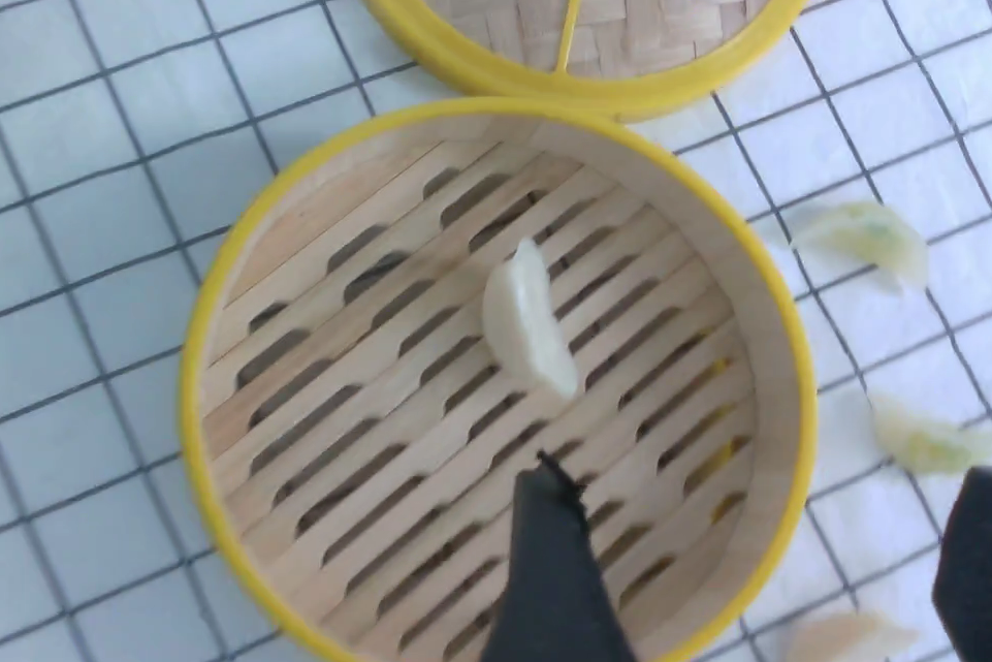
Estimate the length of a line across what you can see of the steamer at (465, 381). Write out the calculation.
Physical size ≈ 22.2 cm
Opposite edges: (179, 381), (816, 381)
Apparent size = 816 - 179 = 637 px
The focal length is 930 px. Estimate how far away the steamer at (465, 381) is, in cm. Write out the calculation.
Distance = focal length × physical size / apparent size = 930 × 22.2 / 637 = 32.4 cm
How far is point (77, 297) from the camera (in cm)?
38.7
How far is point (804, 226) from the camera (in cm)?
43.0
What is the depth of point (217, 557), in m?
0.373
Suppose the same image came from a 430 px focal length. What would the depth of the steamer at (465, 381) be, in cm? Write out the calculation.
Distance = focal length × physical size / apparent size = 430 × 22.2 / 637 = 15.0 cm
